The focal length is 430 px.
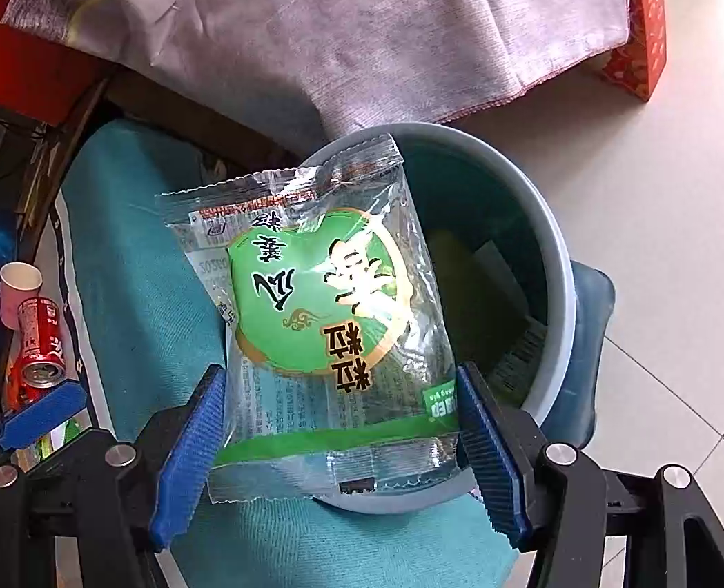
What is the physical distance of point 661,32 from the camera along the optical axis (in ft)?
1.360

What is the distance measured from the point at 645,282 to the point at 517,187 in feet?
1.449

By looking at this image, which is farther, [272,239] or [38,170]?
[38,170]

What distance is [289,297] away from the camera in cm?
10.7

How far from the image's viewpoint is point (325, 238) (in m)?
0.111

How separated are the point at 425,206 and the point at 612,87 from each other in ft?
1.648

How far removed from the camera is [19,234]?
1.955ft

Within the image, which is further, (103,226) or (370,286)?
(103,226)

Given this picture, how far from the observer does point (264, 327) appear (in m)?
0.107

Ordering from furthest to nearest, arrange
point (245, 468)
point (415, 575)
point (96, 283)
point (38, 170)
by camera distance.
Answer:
point (38, 170)
point (96, 283)
point (415, 575)
point (245, 468)

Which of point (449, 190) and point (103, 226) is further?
point (103, 226)

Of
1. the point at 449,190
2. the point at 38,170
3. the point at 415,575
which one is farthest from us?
the point at 38,170

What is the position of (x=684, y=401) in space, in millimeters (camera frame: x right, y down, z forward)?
(438, 154, 440)

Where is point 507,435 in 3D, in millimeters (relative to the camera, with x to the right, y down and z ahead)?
(31, 30, 84)

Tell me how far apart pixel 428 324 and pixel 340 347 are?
0.94 inches

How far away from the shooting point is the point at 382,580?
19.5 cm

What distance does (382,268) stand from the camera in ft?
0.362

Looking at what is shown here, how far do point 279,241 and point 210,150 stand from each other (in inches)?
24.23

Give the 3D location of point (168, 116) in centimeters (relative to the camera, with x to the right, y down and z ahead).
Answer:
(-29.4, -26.6, 55.5)

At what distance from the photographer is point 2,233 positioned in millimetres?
594

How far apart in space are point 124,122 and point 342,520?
593 mm

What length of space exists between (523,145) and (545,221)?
0.519m

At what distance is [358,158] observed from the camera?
127 millimetres
